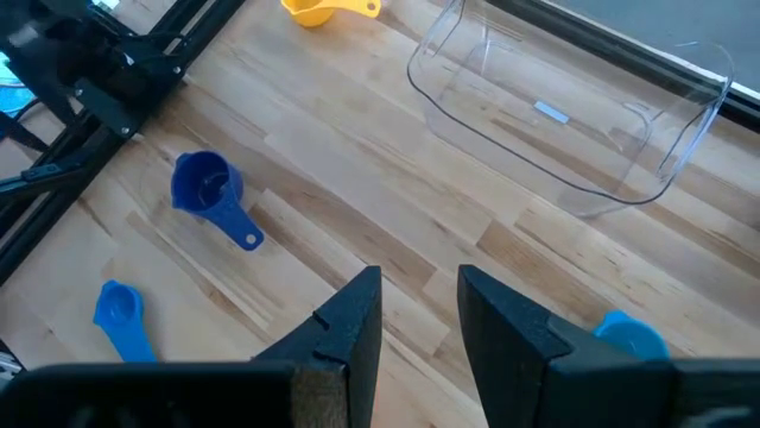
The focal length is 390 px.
How far past the fingertips, in the pointing direction, is the blue cup @ column 207, row 180, in millimetres? Reply in plain English.
About 368 millimeters.
Is the blue cup @ column 207, row 180 leftwards compared to the claw? Answer yes or no.
yes
